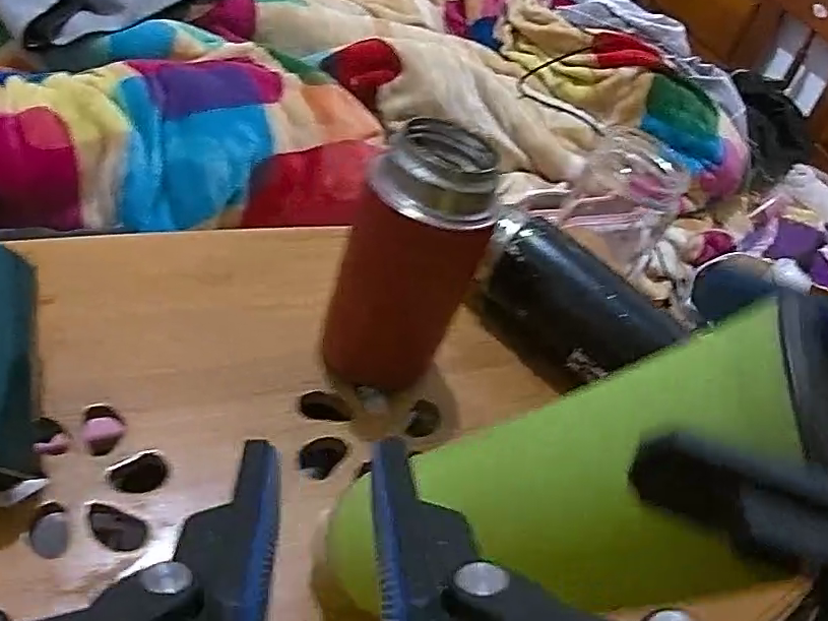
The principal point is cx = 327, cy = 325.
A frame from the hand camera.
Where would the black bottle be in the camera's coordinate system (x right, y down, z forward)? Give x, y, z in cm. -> [13.4, -0.3, 32.6]
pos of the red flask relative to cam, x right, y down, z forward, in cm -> [3.1, -1.4, 25.3]
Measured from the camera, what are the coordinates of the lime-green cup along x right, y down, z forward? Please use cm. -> [5.2, 4.0, 12.3]
